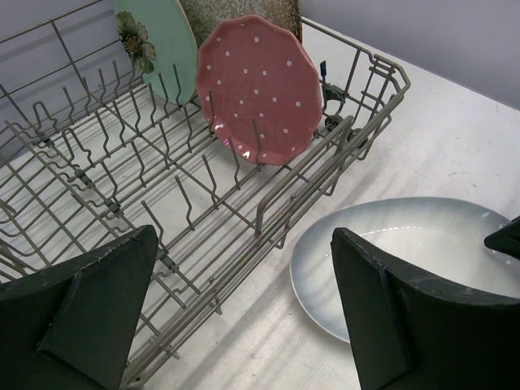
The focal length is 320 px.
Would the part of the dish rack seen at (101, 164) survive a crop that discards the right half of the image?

yes

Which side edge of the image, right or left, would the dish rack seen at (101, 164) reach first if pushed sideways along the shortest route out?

left

